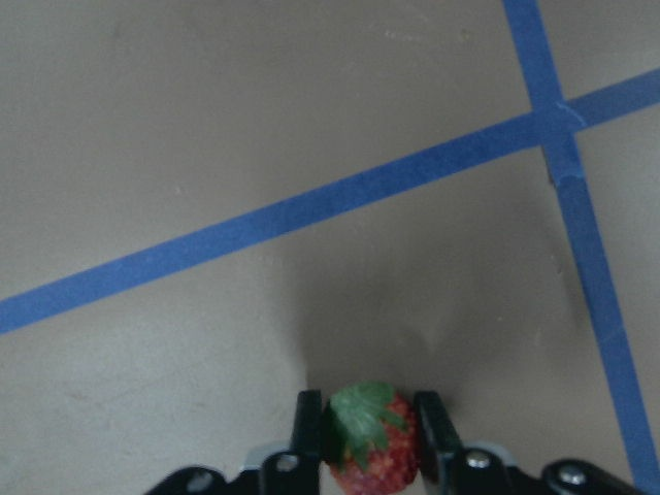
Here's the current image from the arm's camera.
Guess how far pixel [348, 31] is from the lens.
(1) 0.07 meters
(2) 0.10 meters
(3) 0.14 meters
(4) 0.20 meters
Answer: 3
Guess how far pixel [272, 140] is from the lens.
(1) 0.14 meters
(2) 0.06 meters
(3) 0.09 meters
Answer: 1
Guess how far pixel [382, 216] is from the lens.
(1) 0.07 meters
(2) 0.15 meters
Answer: 2
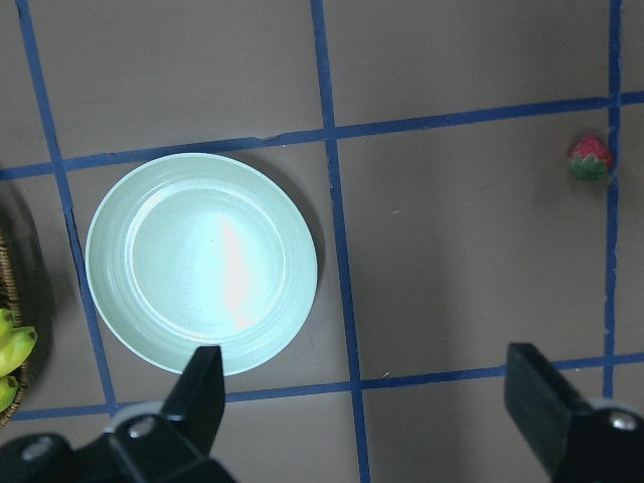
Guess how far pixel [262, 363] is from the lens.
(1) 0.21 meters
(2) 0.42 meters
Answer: 2
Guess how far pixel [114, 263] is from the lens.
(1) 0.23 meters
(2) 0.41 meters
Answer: 2
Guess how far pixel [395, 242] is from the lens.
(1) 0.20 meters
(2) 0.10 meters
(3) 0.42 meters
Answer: 3
